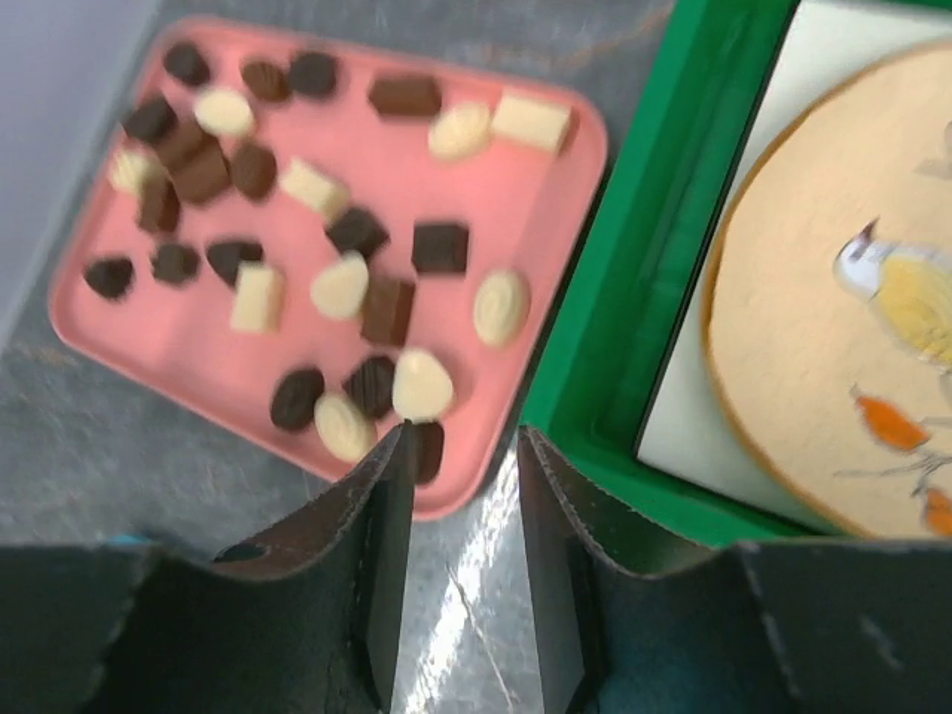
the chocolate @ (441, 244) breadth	2.8 cm
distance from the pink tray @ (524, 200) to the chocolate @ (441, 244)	4.9 cm
